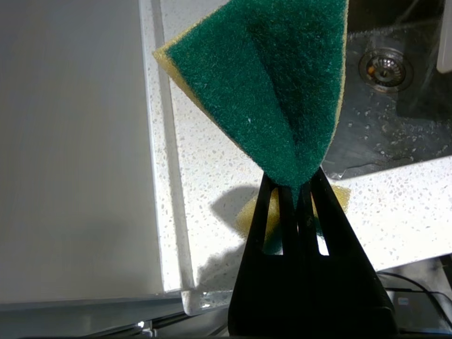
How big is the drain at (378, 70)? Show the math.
Real size ≈ 11.5 cm
Opposite edges: (359, 70), (412, 70)
Size in pixels = 412 − 359 = 53 px
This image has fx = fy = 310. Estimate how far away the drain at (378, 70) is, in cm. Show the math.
Depth = focal length × real size ÷ size in pixels = 310 × 11.5 ÷ 53 = 67.3 cm
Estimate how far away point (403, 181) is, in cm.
33.8
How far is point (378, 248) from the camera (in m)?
0.312
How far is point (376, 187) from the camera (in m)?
0.336
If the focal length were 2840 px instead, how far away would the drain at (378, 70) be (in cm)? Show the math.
Depth = focal length × real size ÷ size in pixels = 2840 × 11.5 ÷ 53 = 616.2 cm
